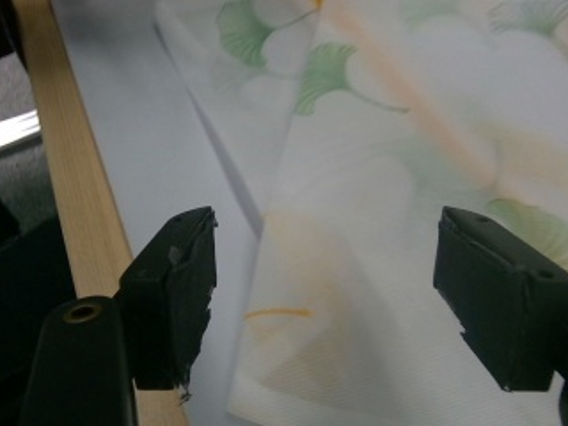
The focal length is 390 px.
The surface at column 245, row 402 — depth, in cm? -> 13.4 cm
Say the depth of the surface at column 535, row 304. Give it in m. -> 0.065 m
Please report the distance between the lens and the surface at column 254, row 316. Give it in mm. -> 147 mm
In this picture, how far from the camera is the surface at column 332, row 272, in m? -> 0.152 m
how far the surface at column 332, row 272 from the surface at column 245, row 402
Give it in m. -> 0.056 m
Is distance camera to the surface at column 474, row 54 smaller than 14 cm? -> No
